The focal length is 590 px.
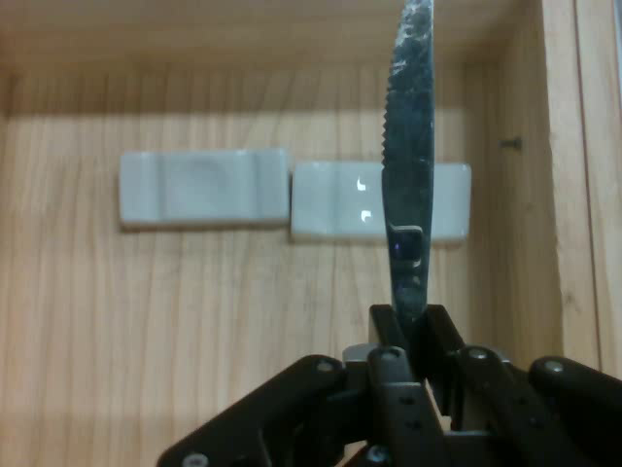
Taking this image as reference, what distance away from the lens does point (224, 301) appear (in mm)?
370

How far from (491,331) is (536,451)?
0.887ft

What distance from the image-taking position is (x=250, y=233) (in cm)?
37.8

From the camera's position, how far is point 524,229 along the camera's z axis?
318 mm

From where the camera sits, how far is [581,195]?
269 millimetres

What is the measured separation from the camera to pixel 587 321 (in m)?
0.259

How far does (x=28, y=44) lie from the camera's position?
0.371 m

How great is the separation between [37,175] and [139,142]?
7.2 centimetres

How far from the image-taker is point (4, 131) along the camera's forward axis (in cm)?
40.4

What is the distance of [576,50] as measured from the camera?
282mm

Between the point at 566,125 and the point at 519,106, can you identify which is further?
the point at 519,106

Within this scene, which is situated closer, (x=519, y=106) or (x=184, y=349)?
(x=519, y=106)

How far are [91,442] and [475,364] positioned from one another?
0.983 ft

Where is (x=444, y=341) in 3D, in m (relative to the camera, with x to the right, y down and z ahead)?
(0.034, 0.028, 0.149)

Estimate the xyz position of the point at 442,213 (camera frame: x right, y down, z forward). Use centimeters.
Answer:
(7.8, -1.2, 35.2)

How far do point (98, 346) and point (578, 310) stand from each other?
27.6cm

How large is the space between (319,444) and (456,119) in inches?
11.63

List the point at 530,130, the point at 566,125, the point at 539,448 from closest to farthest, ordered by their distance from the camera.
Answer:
the point at 539,448
the point at 566,125
the point at 530,130

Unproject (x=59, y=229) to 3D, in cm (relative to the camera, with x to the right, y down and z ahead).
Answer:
(-16.5, -0.2, 38.8)

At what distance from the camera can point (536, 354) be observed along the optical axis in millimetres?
299

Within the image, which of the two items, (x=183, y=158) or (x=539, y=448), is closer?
(x=539, y=448)

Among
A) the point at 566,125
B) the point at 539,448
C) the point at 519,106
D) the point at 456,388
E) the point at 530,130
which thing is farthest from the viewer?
the point at 519,106

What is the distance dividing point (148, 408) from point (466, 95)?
281mm
